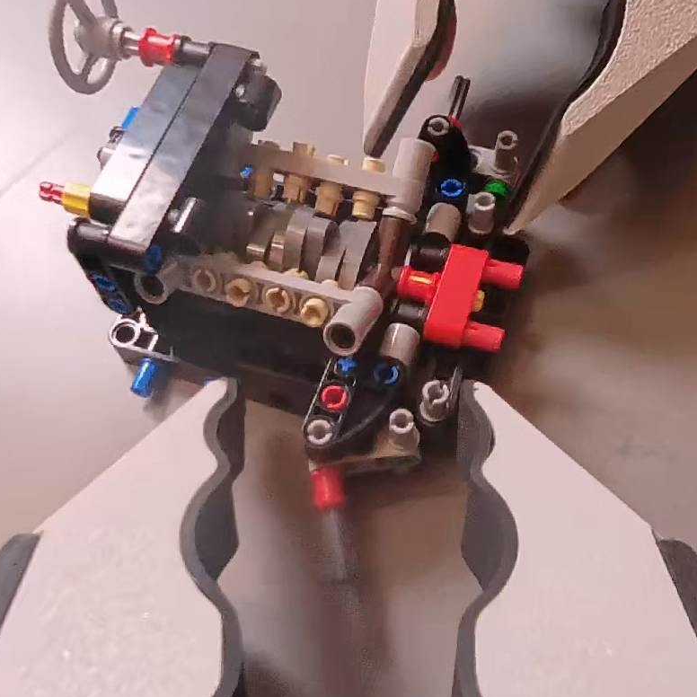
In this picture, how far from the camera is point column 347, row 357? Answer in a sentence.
Point column 347, row 357 sits 14.6 centimeters from the camera.
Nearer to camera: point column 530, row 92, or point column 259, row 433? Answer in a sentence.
Weighing point column 530, row 92 against point column 259, row 433 for camera distance, the nearer is point column 259, row 433.
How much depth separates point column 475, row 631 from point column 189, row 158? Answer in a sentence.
The front-to-back separation from point column 475, row 631 back to point column 189, row 158 is 6.7 centimeters.
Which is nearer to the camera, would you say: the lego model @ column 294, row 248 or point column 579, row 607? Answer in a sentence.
Looking at the lego model @ column 294, row 248 and point column 579, row 607, what sits nearer the lens is point column 579, row 607.
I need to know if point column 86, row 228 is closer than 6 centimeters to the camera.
No
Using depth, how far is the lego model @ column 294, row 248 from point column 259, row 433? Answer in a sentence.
In the real scene, the lego model @ column 294, row 248 and point column 259, row 433 are separated by 4.5 centimeters, point to point.
